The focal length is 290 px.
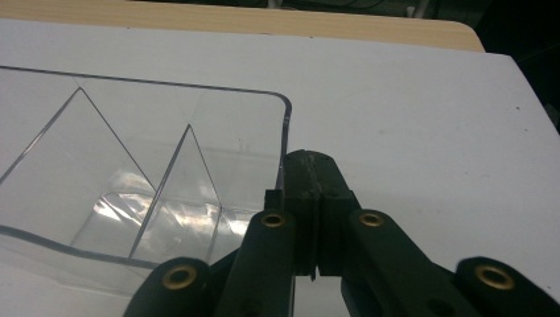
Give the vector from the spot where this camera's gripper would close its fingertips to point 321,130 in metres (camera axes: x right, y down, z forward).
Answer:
(0.024, -0.028, 0.111)

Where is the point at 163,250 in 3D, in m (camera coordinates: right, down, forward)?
(-0.069, 0.055, 0.170)

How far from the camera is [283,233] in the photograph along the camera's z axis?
6.6 cm

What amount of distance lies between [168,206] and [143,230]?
20mm

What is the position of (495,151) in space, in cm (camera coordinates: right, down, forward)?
(16.1, -0.5, 21.2)

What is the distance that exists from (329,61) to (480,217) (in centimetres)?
17.7

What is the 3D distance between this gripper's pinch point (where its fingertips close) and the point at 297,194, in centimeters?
3.4

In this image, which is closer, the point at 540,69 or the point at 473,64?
the point at 473,64

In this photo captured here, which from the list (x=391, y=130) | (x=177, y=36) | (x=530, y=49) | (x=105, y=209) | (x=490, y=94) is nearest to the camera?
(x=105, y=209)

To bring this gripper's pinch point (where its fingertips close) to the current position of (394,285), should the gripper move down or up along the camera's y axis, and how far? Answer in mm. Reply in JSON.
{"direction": "down", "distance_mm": 16}

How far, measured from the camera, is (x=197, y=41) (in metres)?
0.29

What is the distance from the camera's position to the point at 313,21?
35.2 centimetres

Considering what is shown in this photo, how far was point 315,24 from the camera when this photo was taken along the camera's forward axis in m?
0.35

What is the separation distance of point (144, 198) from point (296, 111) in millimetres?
130

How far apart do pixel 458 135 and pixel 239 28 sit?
0.26m

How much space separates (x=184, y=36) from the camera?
0.30 meters

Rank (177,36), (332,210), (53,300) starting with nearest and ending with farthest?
(332,210)
(53,300)
(177,36)

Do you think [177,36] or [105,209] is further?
[177,36]

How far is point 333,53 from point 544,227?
210 mm

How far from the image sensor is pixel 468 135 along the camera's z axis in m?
0.22

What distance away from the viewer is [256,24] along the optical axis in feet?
1.15

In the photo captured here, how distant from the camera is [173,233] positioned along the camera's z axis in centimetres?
17.6

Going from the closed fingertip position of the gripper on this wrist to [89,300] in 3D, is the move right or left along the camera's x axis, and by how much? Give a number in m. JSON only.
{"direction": "left", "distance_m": 0.109}

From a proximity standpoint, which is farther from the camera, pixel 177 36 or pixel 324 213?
pixel 177 36

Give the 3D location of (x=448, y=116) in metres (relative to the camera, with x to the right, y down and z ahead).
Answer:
(0.137, -0.033, 0.232)

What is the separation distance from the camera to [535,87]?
99.6cm

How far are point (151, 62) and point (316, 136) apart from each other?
178 mm
